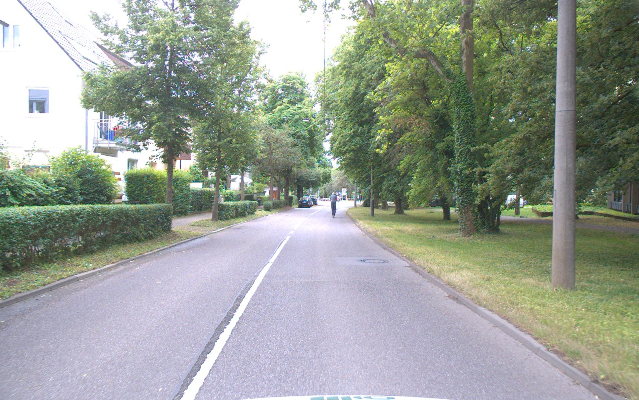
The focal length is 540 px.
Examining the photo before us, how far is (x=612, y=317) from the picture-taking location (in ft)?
21.4

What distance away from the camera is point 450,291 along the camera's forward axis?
8952 mm

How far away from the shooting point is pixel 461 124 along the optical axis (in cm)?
1842

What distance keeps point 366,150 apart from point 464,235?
16022 millimetres

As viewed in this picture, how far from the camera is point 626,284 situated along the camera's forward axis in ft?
29.3

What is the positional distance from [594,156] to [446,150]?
9979 millimetres

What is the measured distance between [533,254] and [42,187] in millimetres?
13899

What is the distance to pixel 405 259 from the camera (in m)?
13.3

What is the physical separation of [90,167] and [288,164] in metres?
39.3

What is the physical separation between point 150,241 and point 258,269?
6657 mm

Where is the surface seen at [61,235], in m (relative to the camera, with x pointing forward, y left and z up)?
(10.93, 5.36, -0.74)

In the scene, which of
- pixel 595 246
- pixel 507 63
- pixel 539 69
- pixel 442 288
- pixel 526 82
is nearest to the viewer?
pixel 442 288

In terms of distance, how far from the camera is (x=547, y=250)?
51.4ft

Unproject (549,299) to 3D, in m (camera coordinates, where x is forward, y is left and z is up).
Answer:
(7.37, -3.08, -1.34)

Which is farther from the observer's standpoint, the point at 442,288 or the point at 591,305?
the point at 442,288

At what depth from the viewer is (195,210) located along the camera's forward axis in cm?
3669

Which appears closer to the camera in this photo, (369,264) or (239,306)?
(239,306)

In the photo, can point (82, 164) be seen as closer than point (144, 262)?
No

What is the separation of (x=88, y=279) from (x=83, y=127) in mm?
17733

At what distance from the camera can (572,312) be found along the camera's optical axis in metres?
6.52

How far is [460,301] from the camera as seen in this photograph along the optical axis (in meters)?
8.14

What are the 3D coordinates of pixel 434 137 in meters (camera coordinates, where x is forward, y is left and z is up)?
(21.92, -4.46, 2.30)

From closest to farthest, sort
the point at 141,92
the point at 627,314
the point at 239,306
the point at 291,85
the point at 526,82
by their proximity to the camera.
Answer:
the point at 627,314 → the point at 239,306 → the point at 526,82 → the point at 141,92 → the point at 291,85
